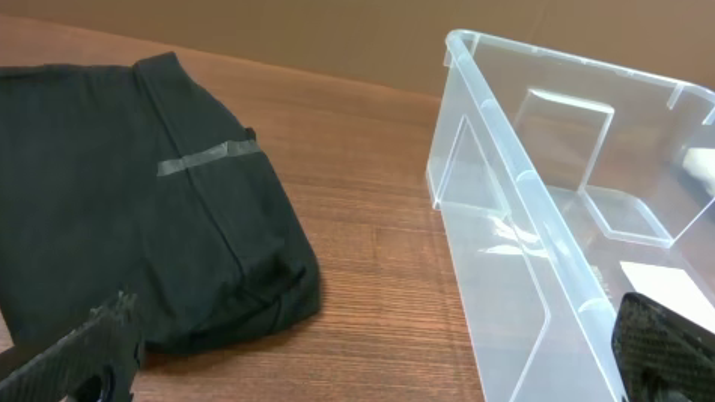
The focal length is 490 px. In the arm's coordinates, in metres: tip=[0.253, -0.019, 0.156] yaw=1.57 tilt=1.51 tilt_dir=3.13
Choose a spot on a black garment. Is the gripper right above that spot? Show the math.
Black garment: at (104, 220)
Spot straight below the gripper: below the image
Error right in the image ≈ -0.129 m
Error up in the image ≈ 0.150 m
Image right, in the arm's axes = (cos(yaw), sin(yaw)) = (cos(1.57), sin(1.57)) = (0.001, 1.000)
Image up, in the arm's axes = (-sin(yaw), cos(yaw)) = (-1.000, 0.001)
Move = error right × image right + error up × image up = -0.129 × (0.001, 1.000) + 0.150 × (-1.000, 0.001) = (-0.150, -0.129) m
Goal = tip + move = (0.253, -0.019) + (-0.150, -0.129) = (0.103, -0.148) m
Distance to move = √((-0.150)² + (-0.129)²) = 0.198 m
Lined up (within 0.02 m)? 0.198 ≥ 0.02, so no
